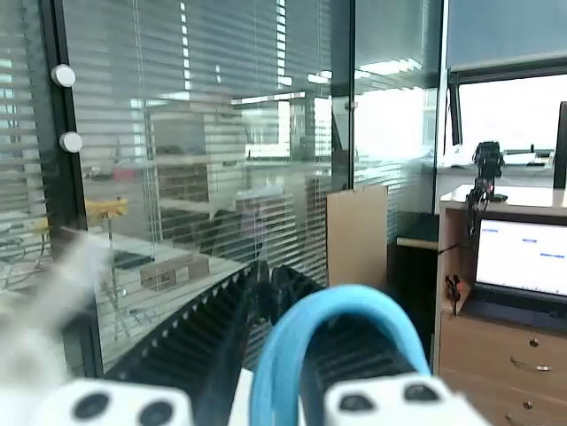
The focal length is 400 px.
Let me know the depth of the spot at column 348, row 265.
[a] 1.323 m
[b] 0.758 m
[a] 1.323 m
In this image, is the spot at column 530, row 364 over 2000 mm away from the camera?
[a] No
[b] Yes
[a] No
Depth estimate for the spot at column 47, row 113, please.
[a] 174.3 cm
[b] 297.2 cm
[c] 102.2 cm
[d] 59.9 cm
[d] 59.9 cm
